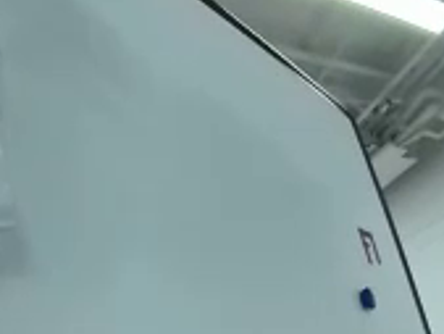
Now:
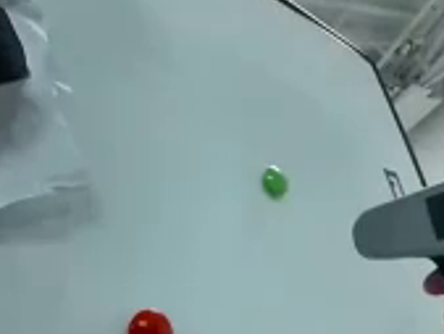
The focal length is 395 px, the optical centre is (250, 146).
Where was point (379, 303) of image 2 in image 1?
out of view
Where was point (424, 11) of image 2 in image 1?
[403, 72]
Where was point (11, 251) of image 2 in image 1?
out of view
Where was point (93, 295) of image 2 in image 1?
out of view
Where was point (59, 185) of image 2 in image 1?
out of view
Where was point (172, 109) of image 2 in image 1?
[127, 147]
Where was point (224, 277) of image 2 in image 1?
out of view
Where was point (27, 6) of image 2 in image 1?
out of view
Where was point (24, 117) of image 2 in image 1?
out of view
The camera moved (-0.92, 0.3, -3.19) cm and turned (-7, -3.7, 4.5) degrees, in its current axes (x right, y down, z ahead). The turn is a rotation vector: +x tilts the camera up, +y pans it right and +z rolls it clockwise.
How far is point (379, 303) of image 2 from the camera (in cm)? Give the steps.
Match in image 1: out of view, so can't triangulate
Estimated depth ≈ 41.3 cm
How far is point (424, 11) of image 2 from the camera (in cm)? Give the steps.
Match in image 1: (403, 72)
Lens distortion: too large to triangulate
Estimated depth ≈ 269.3 cm
